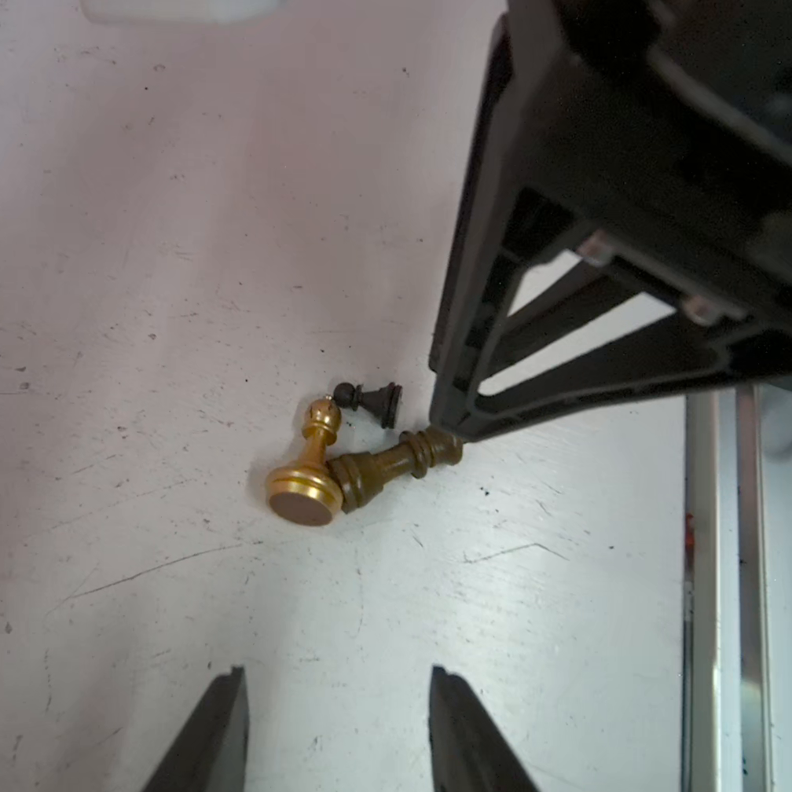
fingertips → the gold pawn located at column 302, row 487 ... 2.7 inches
